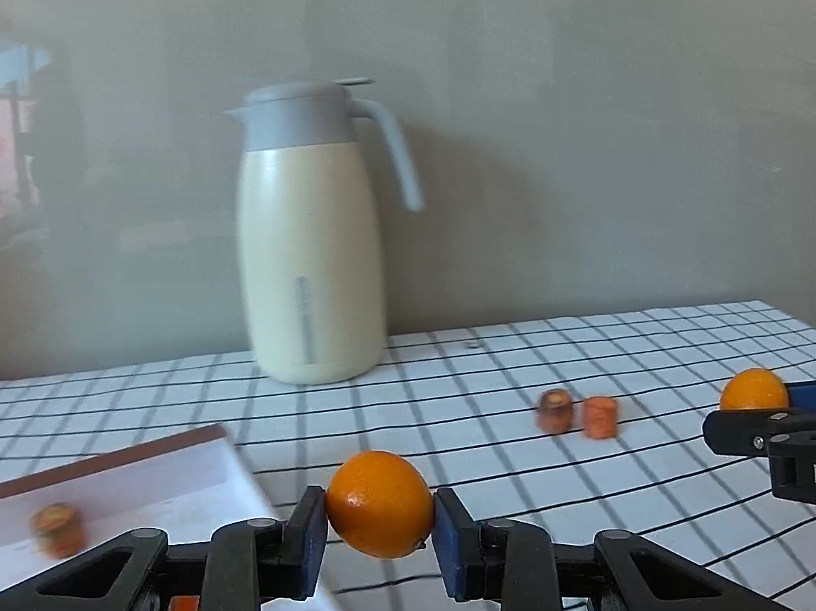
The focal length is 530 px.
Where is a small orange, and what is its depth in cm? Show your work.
Location: (379, 503)
Edges: (341, 466), (420, 545)
Apparent size = √((420 - 341)² + (545 - 466)²) = 112 px
Real size ≈ 3.2 cm
Distance = focal length × real size / apparent size = 530 × 3.2 / 112 = 15.1 cm
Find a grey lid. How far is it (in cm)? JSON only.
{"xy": [296, 120], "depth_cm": 40.6}
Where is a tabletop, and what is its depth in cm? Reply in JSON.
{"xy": [548, 496], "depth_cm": 32.6}
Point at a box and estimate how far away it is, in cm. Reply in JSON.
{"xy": [29, 486], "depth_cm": 28.3}
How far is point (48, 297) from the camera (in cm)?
54.4
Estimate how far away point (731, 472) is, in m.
0.320
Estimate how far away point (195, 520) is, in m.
0.317
